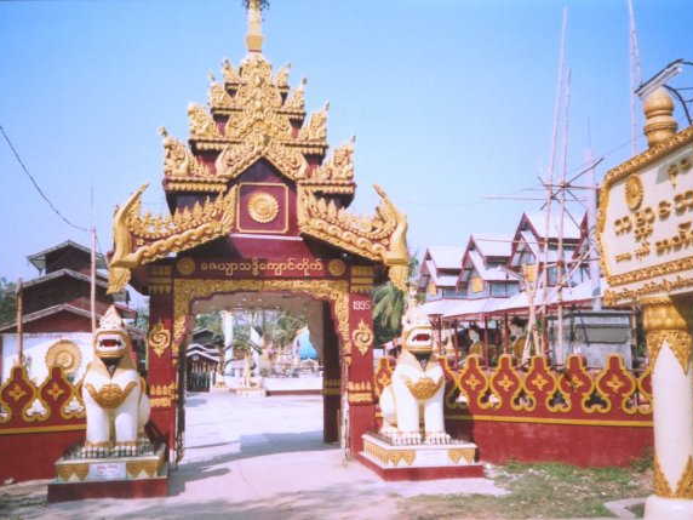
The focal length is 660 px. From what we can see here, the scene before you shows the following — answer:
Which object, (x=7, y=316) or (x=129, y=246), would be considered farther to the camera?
(x=7, y=316)

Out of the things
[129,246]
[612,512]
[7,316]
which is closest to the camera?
[612,512]

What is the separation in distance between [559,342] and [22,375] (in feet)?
43.4

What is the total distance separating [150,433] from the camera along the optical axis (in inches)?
431

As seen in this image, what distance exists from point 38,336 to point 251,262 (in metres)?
19.5

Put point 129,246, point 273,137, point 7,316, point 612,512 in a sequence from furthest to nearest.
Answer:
1. point 7,316
2. point 273,137
3. point 129,246
4. point 612,512

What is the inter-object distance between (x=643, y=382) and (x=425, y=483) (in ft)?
12.8

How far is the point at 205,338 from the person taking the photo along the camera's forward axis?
55821mm

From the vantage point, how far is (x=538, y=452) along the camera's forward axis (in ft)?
36.5

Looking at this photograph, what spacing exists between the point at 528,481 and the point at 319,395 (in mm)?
24344

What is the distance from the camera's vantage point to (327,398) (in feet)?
46.1

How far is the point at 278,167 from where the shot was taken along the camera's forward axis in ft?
39.1

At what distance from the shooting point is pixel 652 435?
1054 centimetres

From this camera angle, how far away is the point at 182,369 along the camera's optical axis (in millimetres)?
12916

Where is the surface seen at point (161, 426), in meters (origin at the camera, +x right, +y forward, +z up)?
(-3.06, 10.97, -2.75)

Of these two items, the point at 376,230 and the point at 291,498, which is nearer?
the point at 291,498

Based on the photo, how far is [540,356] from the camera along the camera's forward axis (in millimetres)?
11241

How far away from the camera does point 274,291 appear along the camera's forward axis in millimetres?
11849

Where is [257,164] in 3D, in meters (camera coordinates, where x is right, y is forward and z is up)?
(-1.61, 11.98, 1.73)

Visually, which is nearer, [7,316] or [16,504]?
[16,504]

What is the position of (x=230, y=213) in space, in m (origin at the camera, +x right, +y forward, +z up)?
(-1.96, 11.21, 0.78)

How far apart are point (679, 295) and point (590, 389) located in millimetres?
6043

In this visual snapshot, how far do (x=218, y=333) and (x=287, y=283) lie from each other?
47.6m
